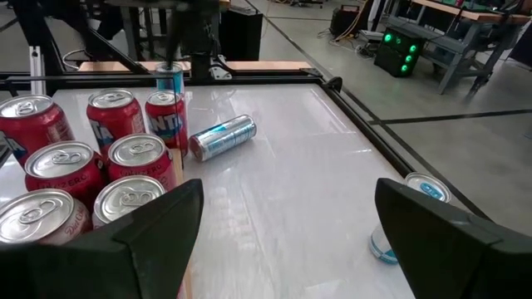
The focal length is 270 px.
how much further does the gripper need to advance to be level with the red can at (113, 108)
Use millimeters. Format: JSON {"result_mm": 237}
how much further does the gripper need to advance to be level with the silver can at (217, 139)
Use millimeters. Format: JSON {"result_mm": 380}
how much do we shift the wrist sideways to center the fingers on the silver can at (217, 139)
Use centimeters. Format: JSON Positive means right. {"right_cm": -9.7}
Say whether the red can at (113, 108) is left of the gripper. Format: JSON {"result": true}
